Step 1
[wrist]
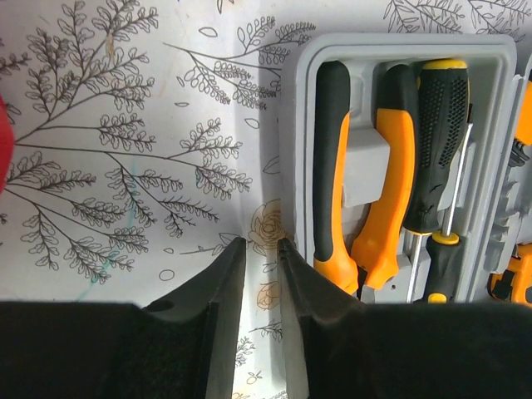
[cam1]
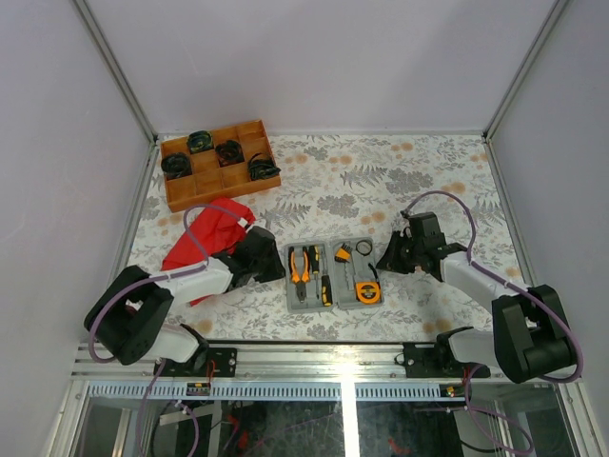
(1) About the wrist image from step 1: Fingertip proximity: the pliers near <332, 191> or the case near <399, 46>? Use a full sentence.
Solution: Between the pliers near <332, 191> and the case near <399, 46>, my fingertips are closest to the pliers.
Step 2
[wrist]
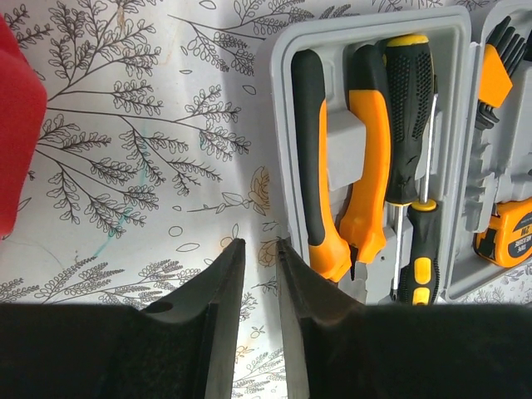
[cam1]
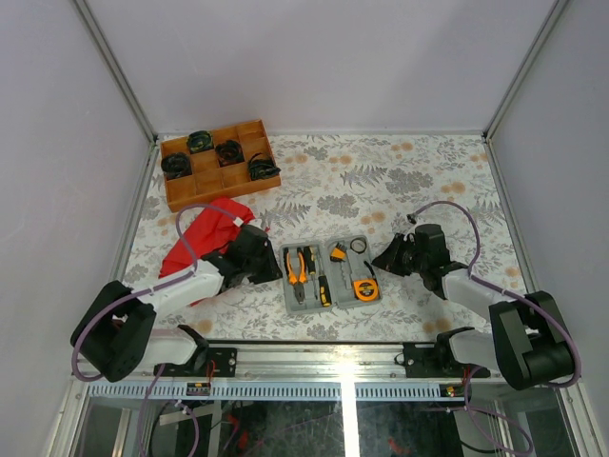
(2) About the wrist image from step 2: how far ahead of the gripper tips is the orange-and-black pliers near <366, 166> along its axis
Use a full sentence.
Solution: The axial distance from the jaws to the orange-and-black pliers near <366, 166> is 3.2 centimeters.
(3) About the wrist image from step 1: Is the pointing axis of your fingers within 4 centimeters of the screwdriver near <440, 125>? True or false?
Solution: False.
